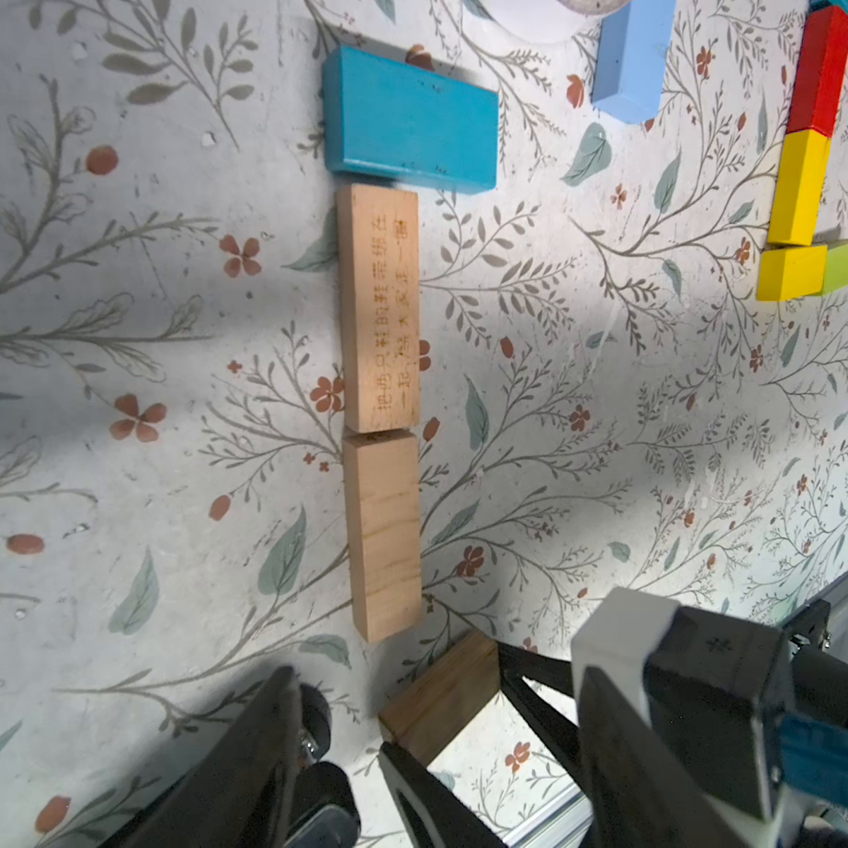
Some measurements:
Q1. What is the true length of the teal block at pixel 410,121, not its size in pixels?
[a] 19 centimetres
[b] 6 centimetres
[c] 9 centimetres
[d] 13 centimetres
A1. b

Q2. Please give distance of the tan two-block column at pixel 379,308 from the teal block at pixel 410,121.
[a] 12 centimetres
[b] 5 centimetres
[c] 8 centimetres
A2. b

